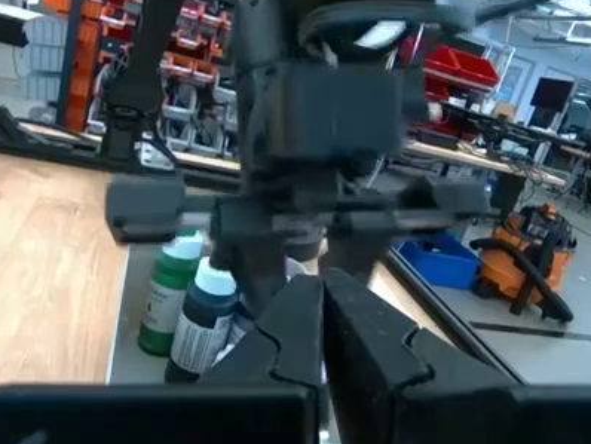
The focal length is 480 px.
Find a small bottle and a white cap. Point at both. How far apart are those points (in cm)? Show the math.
Small bottle: pixel (202, 331), depth: about 31.3 cm
White cap: pixel (216, 282), depth: about 30.7 cm
Offset across the image: about 3.4 cm
Depth offset = 31.3 - 30.7 = 0.6 cm
Total distance = sqrt(offset across the image^2 + depth offset^2) = sqrt(3.4^2 + 0.6^2) = 3.5 cm
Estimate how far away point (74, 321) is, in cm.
37.5
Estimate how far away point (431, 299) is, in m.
0.557
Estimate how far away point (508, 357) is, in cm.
212.2
